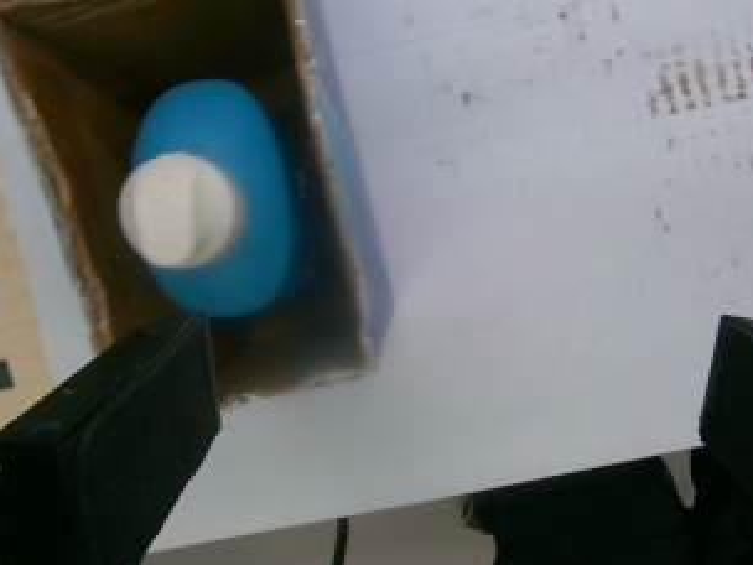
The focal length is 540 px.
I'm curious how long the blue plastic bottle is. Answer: 8.4 cm
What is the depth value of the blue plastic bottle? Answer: 15.0 cm
